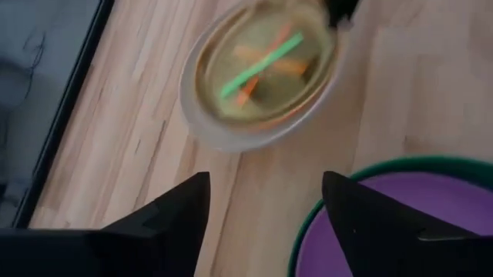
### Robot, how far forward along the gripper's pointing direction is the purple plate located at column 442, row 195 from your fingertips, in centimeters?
~9.1 cm.

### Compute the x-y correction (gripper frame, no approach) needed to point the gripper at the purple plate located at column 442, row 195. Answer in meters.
0.160 m right; 0.063 m down.

